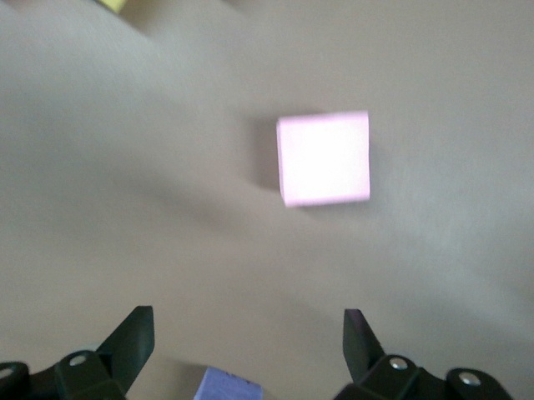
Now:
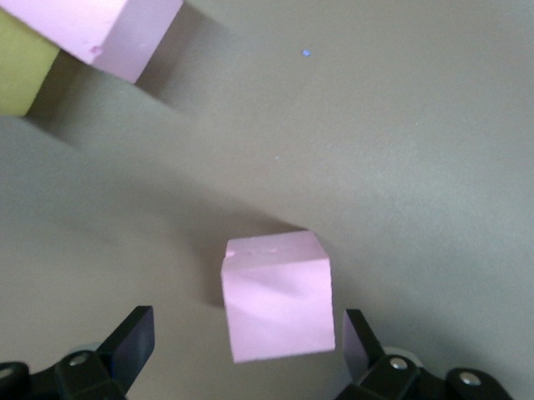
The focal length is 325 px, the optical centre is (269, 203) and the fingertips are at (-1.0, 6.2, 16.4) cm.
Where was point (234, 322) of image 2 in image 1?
[287, 165]
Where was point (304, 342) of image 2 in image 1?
[344, 189]
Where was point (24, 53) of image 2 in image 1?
out of view
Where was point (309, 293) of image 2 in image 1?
[350, 146]
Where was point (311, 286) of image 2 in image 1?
[352, 140]
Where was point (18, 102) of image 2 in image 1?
out of view
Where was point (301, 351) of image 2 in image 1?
[341, 197]
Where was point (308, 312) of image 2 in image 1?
[349, 162]
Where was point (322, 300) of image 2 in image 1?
[361, 153]
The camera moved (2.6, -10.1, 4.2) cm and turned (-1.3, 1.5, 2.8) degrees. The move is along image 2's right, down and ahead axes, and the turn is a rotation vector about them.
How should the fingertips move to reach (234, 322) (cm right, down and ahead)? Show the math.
Match in image 1: (287, 165)
Lens distortion: small
Without the rotation = (287, 165) rotated by (1.3, -1.5, -2.8) degrees = (276, 157)
Disparity in y = 157 - 322 = -165 px
Pixels from centre = 157 - 203 = -46 px
Depth = (focal length * move down - pixels from centre * move ahead) / disparity = (325 * (-10.1) - (-46) * 4.2) / (-165) = (-3282.5 - (-193.2)) / (-165) = -3089.3 / (-165) = 18.7 cm
Right of the camera = (x - centre x) * depth / focal length = (234 - 269) * 18.7 / 325 = -2.0 cm
Down from the camera = (y - centre y) * depth / focal length = (322 - 203) * 18.7 / 325 = 6.8 cm
Offset = (right, down, depth) - fingertips = (-2.0, 6.8, 18.7) - (-1.0, 6.2, 16.4) = (-1.0, 0.6, 2.3) cm
Between the fingers? no
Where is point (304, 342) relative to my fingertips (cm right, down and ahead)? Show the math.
Match in image 1: (344, 189)
Lens distortion: small
Without the rotation = (344, 189) rotated by (1.3, -1.5, -2.8) degrees = (334, 178)
Disparity in y = 178 - 342 = -164 px
Pixels from centre = 178 - 203 = -25 px
Depth = (focal length * move down - pixels from centre * move ahead) / disparity = (325 * (-10.1) - (-25) * 4.2) / (-164) = (-3282.5 - (-105)) / (-164) = -3177.5 / (-164) = 19.4 cm
Right of the camera = (x - centre x) * depth / focal length = (304 - 269) * 19.4 / 325 = 2.1 cm
Down from the camera = (y - centre y) * depth / focal length = (342 - 203) * 19.4 / 325 = 8.3 cm
Offset = (right, down, depth) - fingertips = (2.1, 8.3, 19.4) - (-1.0, 6.2, 16.4) = (3.1, 2.1, 3.0) cm
Between the fingers? no
